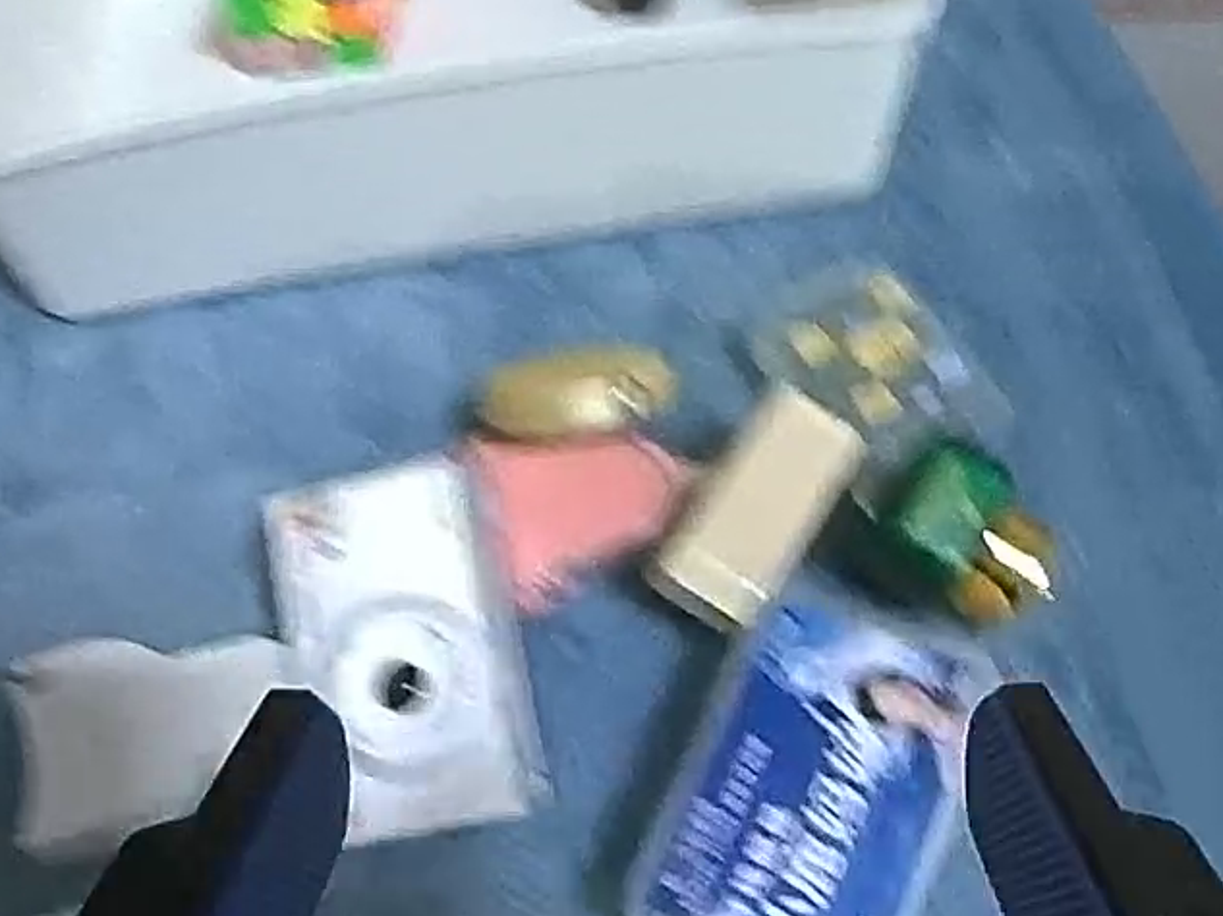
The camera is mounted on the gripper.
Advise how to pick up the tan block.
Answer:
Grip it across its narrow width by its two long sides, keeping the jaws clear of the items next to it.
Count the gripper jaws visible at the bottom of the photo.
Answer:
There are two gripper jaws.
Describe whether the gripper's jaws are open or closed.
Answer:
open
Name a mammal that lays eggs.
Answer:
The platypus is a mammal that lays eggs.
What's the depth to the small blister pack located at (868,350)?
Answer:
~0.313 m.
